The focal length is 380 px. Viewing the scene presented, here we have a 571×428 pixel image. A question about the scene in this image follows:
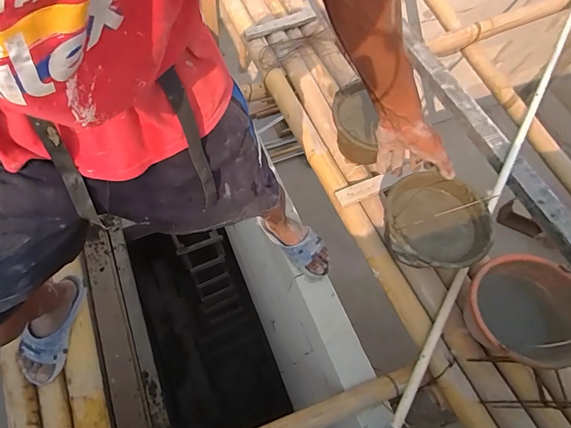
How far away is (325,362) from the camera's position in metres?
1.14

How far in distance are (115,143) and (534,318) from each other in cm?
95.7

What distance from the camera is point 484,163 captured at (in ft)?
4.12

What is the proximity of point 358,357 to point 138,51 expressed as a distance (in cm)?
98.0

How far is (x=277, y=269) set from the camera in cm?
137.5

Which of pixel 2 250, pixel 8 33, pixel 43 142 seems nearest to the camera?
pixel 8 33

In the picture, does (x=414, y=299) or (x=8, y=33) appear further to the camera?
(x=414, y=299)

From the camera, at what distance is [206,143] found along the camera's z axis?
1.789 feet

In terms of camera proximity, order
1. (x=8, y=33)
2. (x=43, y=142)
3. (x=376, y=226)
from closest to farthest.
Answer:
(x=8, y=33) → (x=43, y=142) → (x=376, y=226)

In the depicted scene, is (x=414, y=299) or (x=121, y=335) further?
(x=121, y=335)

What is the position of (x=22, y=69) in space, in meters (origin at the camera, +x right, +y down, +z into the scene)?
(-0.159, -0.087, 0.210)

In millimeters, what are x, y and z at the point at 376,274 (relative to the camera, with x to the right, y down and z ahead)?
(237, 164, 1087)

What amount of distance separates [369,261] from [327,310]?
190 mm

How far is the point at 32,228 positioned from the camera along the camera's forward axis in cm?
47.9

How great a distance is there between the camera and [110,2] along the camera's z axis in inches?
9.58

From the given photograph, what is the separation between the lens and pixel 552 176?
55.30 inches

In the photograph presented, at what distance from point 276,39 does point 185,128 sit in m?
1.05

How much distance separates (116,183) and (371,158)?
80.6 centimetres

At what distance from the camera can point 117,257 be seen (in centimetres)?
252.4

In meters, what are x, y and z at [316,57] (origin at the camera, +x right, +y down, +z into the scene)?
(0.097, -0.554, 1.393)

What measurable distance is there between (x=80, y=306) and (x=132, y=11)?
865 millimetres

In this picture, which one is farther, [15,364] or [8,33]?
[15,364]

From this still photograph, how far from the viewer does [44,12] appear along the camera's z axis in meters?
0.20
